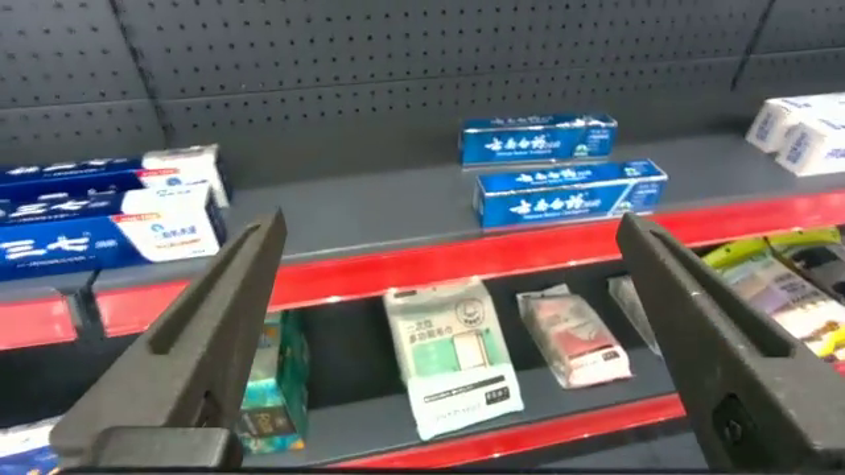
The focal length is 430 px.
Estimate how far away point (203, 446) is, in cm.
6.3
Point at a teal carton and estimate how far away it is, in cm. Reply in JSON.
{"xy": [271, 429], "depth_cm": 59.9}
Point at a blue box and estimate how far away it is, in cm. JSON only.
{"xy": [590, 190], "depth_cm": 40.4}
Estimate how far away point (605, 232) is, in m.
0.425
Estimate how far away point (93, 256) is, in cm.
36.9
